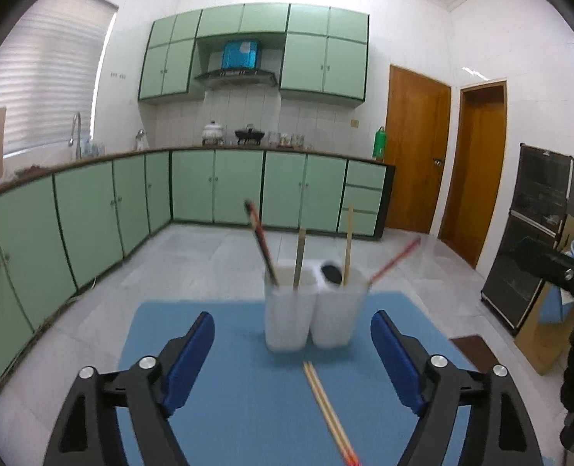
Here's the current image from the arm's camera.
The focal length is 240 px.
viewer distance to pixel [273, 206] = 7 feet.
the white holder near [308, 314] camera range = 1 foot.
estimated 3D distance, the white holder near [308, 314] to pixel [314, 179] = 6 feet.
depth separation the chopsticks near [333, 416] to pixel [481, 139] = 5 feet.
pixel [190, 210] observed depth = 7 feet.
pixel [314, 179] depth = 7 feet.
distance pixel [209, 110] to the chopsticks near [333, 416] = 9 feet.
